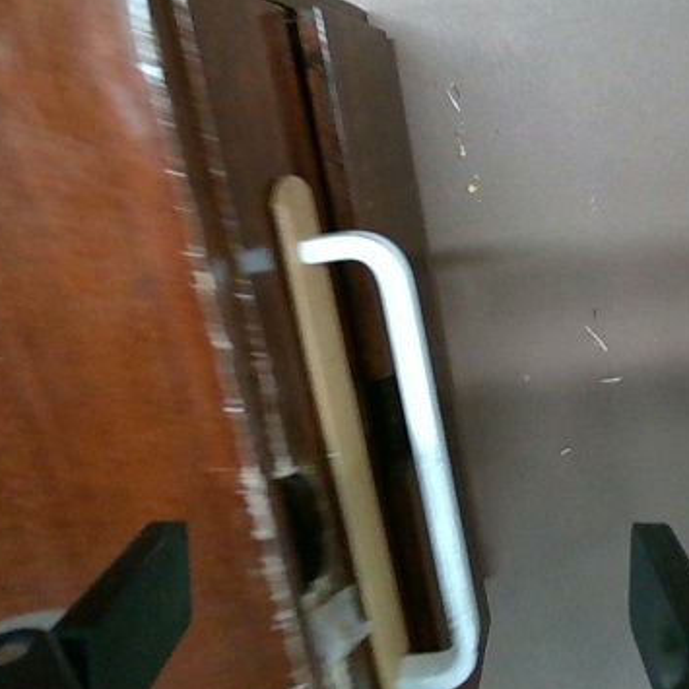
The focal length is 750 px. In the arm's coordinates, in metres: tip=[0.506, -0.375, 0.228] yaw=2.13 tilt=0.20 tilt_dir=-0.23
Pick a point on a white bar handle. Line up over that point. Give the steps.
White bar handle: pixel (427, 674)
Going straight down, the gripper lands at: (503, 273)
Error right in the picture ≈ -0.012 m
Error up in the picture ≈ -0.100 m
Picture right, in the arm's axes = (cos(yaw), sin(yaw)) = (cos(2.13), sin(2.13)) = (-0.531, 0.848)
Picture up, in the arm's axes = (-sin(yaw), cos(yaw)) = (-0.848, -0.531)
Move = error right × picture right + error up × picture up = -0.012 × (-0.531, 0.848) + (-0.100) × (-0.848, -0.531) = (0.091, 0.043) m
Goal = tip + move = (0.506, -0.375) + (0.091, 0.043) = (0.597, -0.332) m
Distance to move = √(0.091² + 0.043²) = 0.101 m
Lined up before moving (within 0.02 m)? 0.101 ≥ 0.02, so no
